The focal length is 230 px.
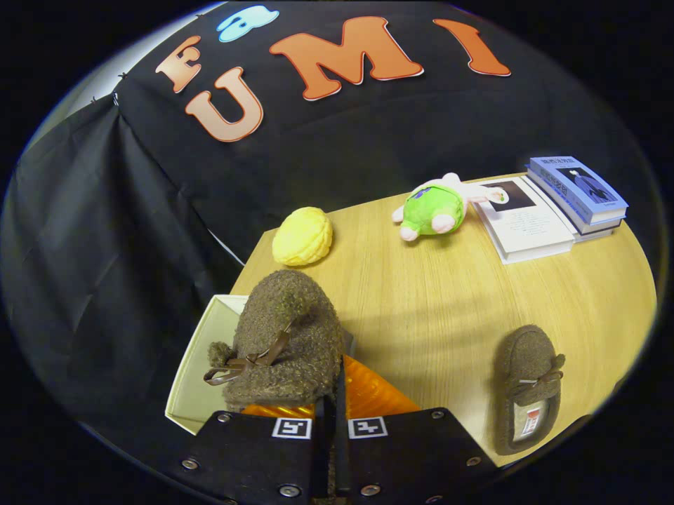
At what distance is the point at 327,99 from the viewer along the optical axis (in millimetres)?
541

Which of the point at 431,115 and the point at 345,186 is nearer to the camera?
the point at 431,115

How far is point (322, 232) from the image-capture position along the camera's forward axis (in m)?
0.55

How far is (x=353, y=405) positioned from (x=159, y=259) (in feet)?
3.35

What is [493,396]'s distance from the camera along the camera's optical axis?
198 millimetres

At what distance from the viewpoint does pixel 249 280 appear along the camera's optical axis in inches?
26.00

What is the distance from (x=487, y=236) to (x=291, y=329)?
44.5cm

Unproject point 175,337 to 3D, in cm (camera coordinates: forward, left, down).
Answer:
(73.5, 68.0, 40.2)

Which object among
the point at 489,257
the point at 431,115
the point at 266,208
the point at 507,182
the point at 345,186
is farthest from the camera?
the point at 266,208

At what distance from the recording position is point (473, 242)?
411 mm

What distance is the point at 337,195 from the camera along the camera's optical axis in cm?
80.5

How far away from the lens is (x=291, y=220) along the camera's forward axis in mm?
568

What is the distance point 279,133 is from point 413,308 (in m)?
0.71

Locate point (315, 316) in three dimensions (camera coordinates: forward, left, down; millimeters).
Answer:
(141, 14, 47)

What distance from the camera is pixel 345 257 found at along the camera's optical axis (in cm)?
54.8

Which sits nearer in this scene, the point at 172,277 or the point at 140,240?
the point at 140,240

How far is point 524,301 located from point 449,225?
0.20m
